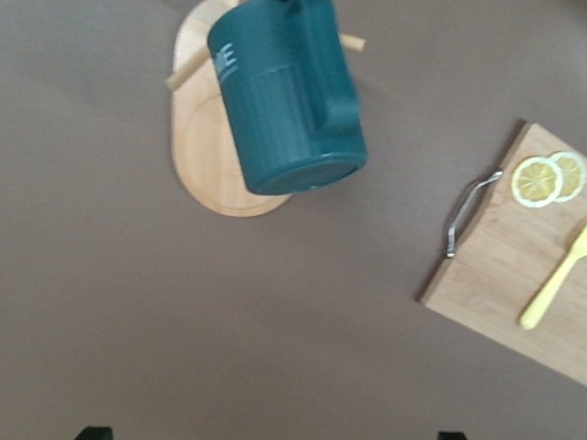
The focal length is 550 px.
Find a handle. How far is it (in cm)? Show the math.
Position in the image: (539, 305)
Endpoints: (523, 328), (576, 255)
Apparent size = sqrt((576 - 523)^2 + (328 - 255)^2) = 90 px
Physical size: about 10.7 cm
Depth = focal length * physical size / apparent size = 550 * 10.7 / 90 = 65.4 cm
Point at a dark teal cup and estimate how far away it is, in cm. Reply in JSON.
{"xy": [288, 93], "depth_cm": 29.2}
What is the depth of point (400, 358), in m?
0.666
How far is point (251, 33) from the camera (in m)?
0.296
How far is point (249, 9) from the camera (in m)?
0.296
